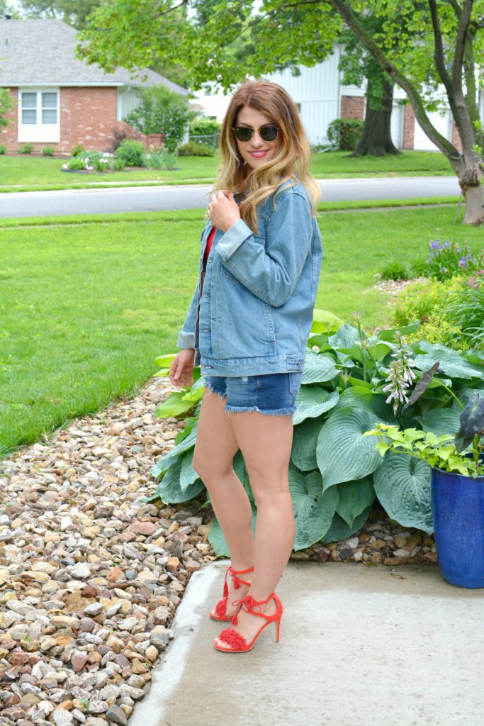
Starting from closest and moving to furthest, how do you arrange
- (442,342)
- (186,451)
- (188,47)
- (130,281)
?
1. (186,451)
2. (442,342)
3. (130,281)
4. (188,47)

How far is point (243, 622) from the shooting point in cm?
288

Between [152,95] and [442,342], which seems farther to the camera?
[152,95]

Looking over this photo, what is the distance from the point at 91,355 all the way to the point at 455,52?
972cm

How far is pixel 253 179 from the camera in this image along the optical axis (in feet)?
8.50

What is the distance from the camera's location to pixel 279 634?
296 cm

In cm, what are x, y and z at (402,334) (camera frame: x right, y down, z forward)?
(77, -13, 423)

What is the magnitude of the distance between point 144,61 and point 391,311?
9.15m

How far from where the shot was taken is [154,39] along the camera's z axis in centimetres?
1475

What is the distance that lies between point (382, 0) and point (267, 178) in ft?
48.9

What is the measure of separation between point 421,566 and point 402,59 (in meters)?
16.2

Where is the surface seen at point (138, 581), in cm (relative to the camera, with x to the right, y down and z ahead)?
(-40, 84, 340)

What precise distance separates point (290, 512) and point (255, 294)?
735 mm

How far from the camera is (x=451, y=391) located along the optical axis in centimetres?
355

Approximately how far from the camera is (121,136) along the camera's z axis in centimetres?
3422

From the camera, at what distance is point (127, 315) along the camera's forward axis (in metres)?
8.02

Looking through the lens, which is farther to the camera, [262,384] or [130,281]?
[130,281]

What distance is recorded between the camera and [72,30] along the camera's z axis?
39.9 m

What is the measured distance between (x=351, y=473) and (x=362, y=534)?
0.40 m

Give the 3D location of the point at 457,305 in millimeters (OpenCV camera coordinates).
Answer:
(1326, -351, 5434)

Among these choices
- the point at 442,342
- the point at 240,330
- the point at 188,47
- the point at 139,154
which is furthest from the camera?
the point at 139,154

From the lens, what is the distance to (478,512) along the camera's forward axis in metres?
3.16

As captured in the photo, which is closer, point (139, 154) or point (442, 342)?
point (442, 342)
